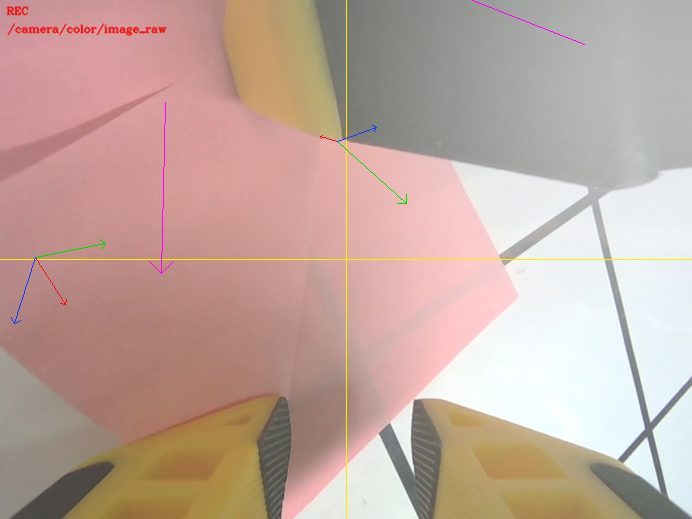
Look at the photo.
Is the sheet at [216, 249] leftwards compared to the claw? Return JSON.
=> {"result": true}
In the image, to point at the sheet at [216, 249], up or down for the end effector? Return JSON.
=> {"result": "up"}
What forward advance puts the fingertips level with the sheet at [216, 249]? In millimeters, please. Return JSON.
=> {"result_mm": 11}
